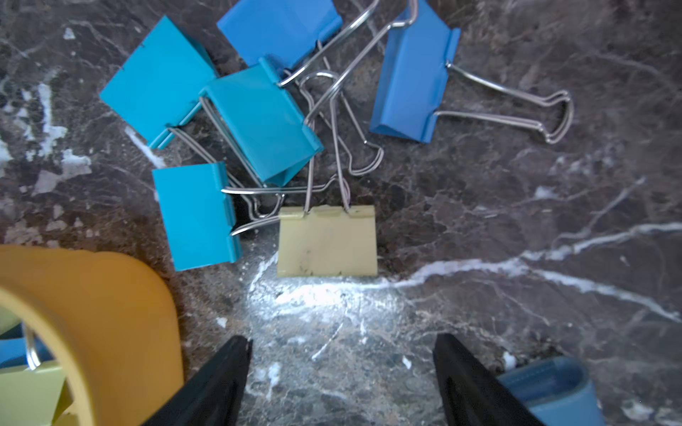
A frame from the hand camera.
Measured from the camera, the point at (215, 175) is 121 millimetres away.
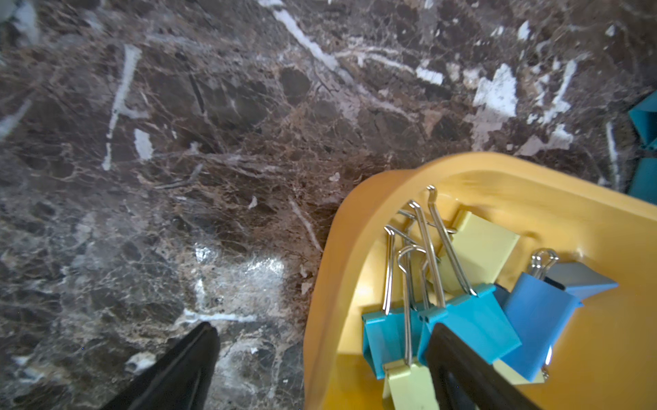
Measured from the camera, the point at (530, 300) is 134 millimetres away.
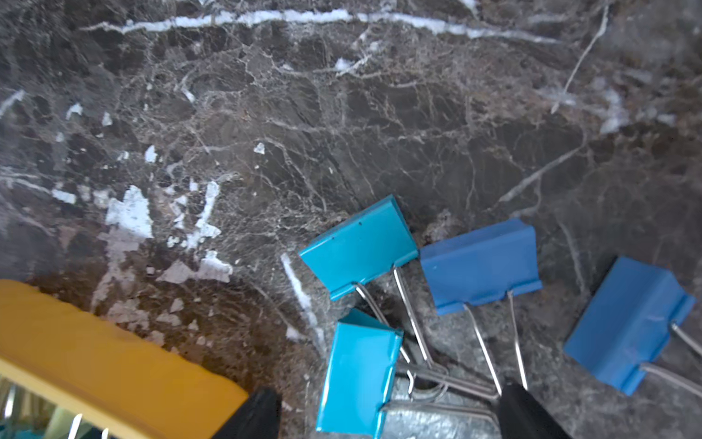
Measured from the camera, the point at (657, 28) is 133 millimetres away.
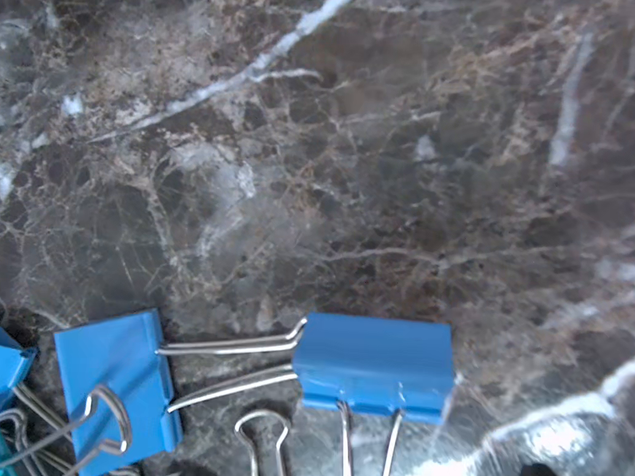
Measured from the camera, the point at (223, 122) is 163 millimetres away.
